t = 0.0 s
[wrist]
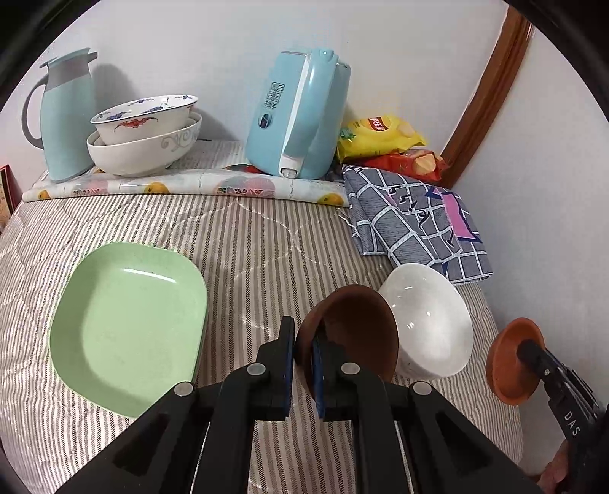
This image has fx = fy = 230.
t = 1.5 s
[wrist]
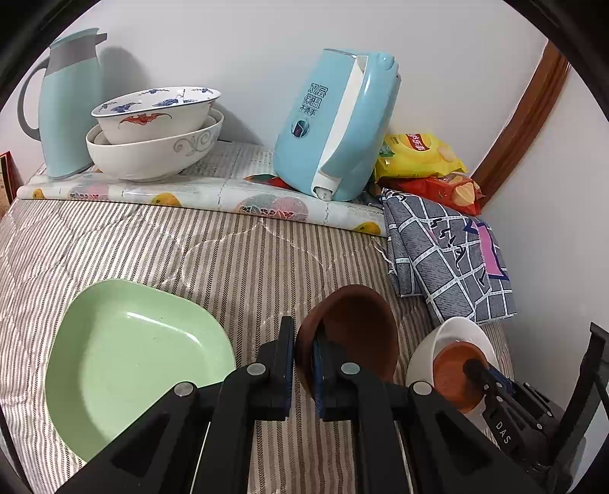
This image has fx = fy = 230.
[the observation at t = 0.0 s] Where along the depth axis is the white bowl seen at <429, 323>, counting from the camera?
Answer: Approximately 229 mm.
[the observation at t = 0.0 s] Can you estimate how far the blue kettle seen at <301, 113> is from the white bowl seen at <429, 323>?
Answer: Around 272 mm, point to point.
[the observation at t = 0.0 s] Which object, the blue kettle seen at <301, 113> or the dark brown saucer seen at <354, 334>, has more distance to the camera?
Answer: I'd go with the blue kettle.
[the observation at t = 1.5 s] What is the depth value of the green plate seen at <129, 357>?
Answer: The camera is 132 mm from the green plate seen at <129, 357>.
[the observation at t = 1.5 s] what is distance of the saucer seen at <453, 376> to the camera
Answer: It's 168 mm away.
